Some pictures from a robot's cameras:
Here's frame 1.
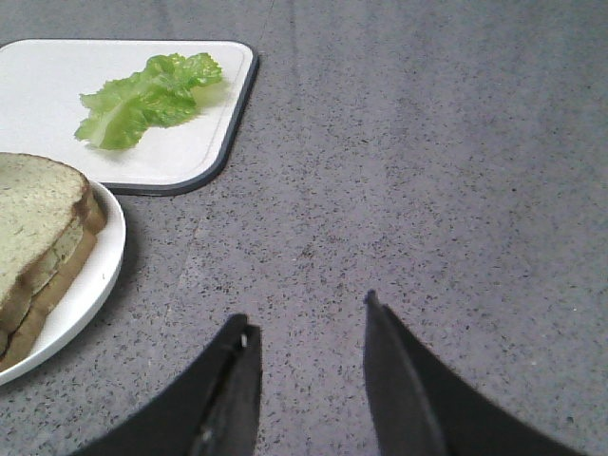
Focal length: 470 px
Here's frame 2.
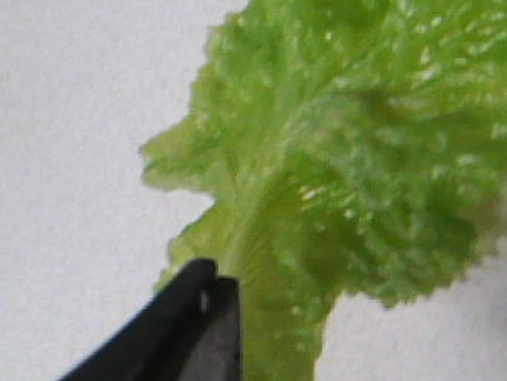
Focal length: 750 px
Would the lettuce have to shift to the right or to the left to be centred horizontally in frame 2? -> Left
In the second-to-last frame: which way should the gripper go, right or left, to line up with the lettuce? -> Left
